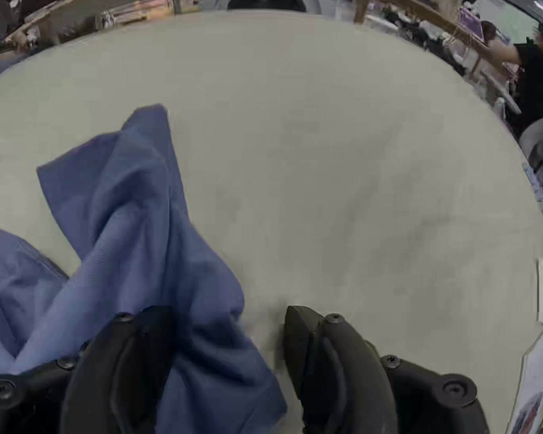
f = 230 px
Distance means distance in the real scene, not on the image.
Between pixel (x=234, y=16) and pixel (x=46, y=132), the distance is 48.0cm.
Relative to the camera, pixel (x=46, y=132) sits at a depth of 14.0cm.
Measured from the camera, pixel (x=360, y=43) is 36.4cm away.
In camera coordinates, pixel (x=228, y=28) has a depth of 31.4cm.
